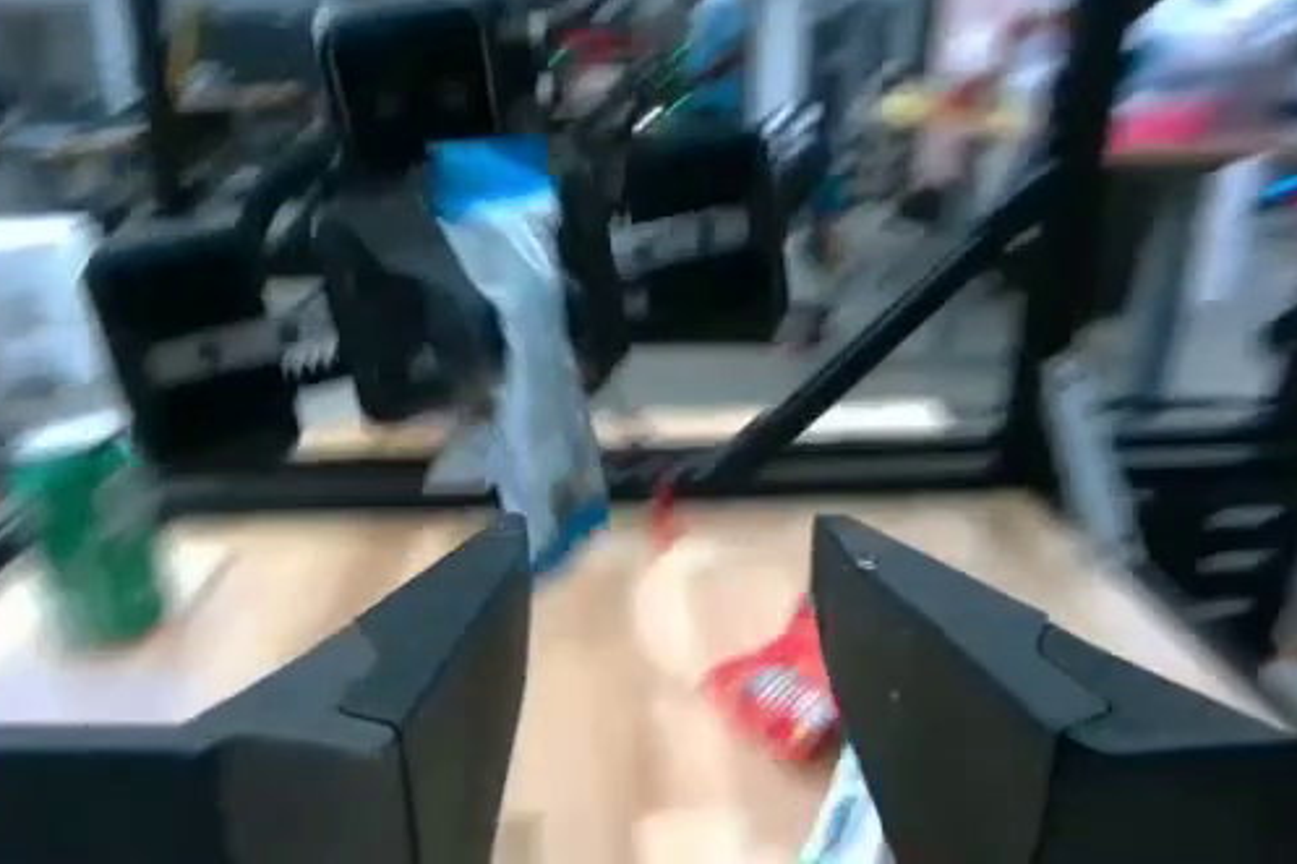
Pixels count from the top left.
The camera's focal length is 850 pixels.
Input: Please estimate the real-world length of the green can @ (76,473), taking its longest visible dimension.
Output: 12.9 cm
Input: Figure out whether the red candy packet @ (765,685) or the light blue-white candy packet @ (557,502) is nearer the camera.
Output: The light blue-white candy packet
